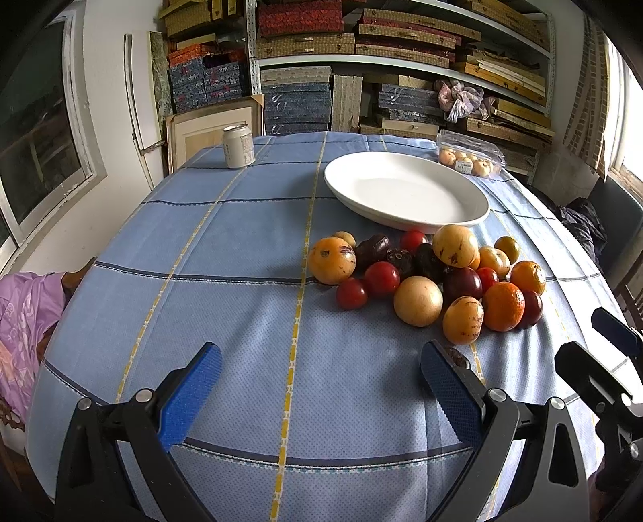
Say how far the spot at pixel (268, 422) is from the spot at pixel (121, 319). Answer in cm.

Around 19.7cm, point to point.

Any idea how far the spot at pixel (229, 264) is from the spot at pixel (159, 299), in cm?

It comes to 9.0cm.

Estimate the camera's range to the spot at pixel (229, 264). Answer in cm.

Depth: 26.4cm.

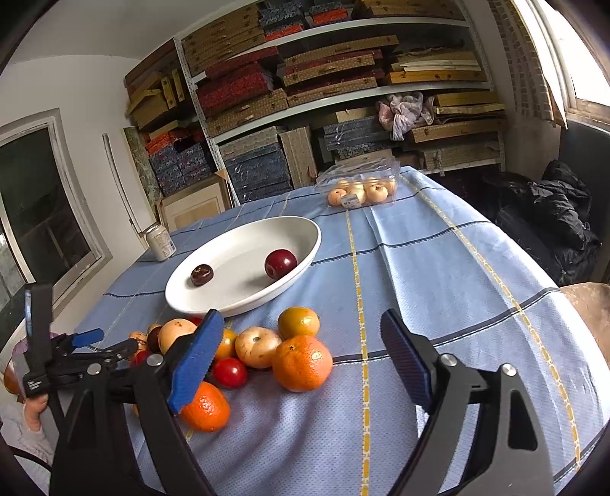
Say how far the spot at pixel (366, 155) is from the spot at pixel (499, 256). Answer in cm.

Around 120.3cm, point to point.

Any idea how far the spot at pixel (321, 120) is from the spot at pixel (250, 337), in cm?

It comes to 139.9cm.

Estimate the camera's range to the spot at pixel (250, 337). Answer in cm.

Depth: 20.6cm.

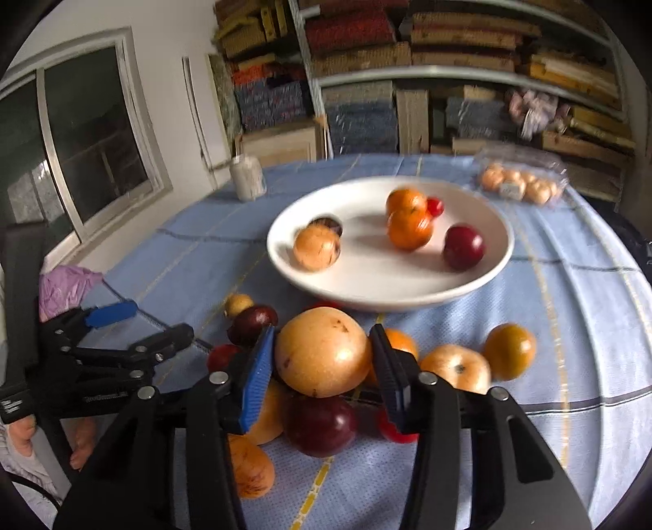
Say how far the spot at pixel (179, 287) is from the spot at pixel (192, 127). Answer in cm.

Around 142.2cm, point to point.

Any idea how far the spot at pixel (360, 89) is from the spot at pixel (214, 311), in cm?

It comes to 134.3cm.

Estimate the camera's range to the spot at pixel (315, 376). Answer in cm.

Depth: 10.1cm.

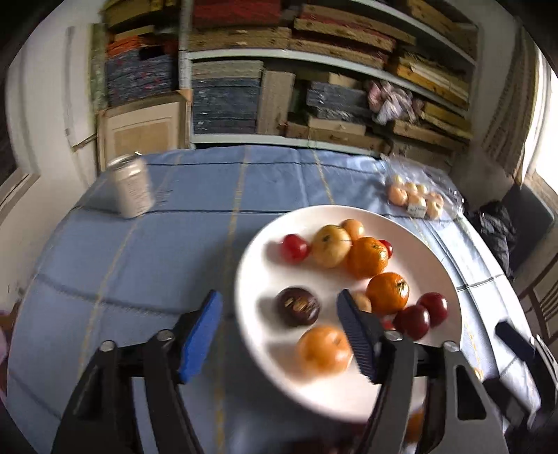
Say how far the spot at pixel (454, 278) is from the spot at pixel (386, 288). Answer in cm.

Around 18.5cm, point to point.

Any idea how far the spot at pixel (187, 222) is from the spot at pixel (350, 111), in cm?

It comes to 116.6cm.

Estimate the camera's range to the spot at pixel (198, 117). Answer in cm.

Depth: 103.6cm.

